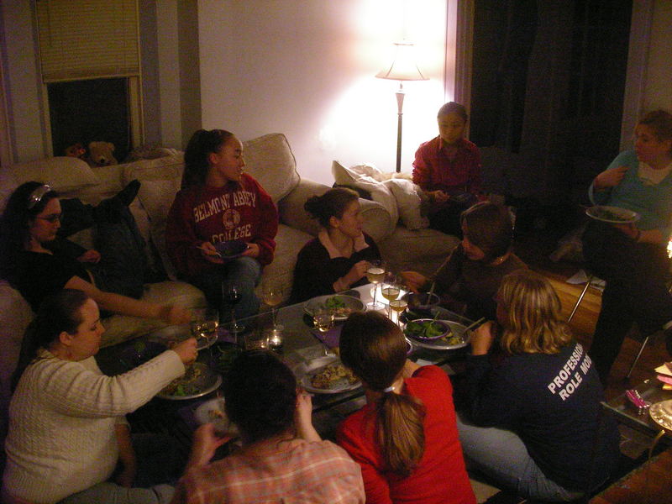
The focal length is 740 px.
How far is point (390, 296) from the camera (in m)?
2.879
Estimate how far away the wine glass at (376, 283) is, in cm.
309.6
